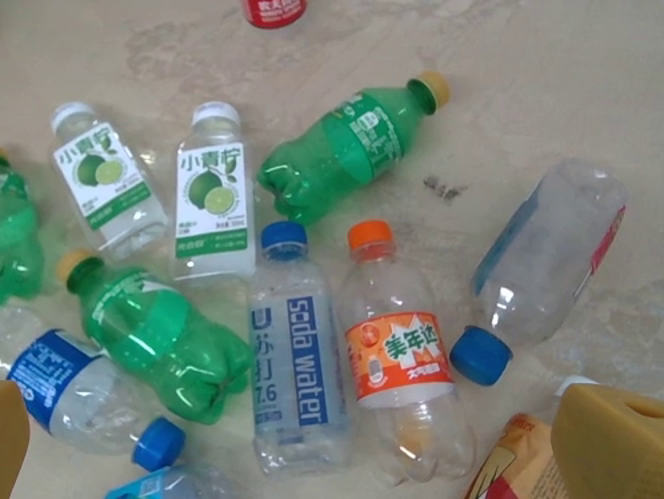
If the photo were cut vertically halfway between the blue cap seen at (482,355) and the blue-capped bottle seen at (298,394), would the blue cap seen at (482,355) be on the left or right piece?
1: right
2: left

1

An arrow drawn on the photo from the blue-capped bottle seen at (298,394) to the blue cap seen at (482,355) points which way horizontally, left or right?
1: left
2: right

2

